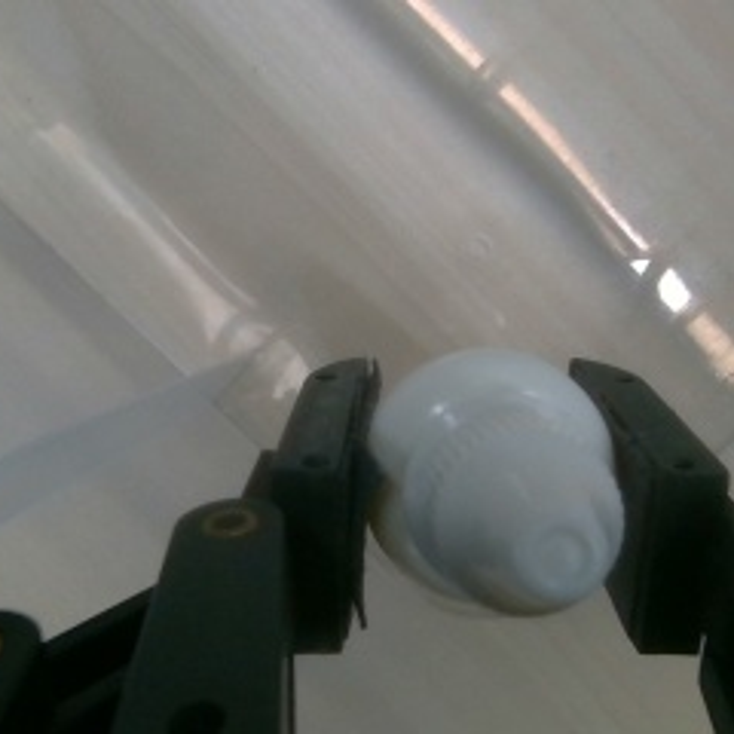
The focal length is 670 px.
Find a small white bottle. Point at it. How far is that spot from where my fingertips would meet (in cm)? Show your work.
Where the fingertips would meet: pixel (458, 405), depth ≈ 11.2 cm
Small white bottle: pixel (500, 506), depth ≈ 7.1 cm
Forward = object depth - fingertip depth = 7.1 - 11.2 = -4.1 cm
Right of the fingertips ≈ 0.1 cm
Down from the fingertips ≈ 0.8 cm
Straight-line distance = √(forward² + right² + down²) = √((-4.1)² + 0.1² + 0.8²) = 4.2 cm
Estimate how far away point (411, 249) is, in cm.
14.9
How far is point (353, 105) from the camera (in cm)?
14.4
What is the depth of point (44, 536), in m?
0.17
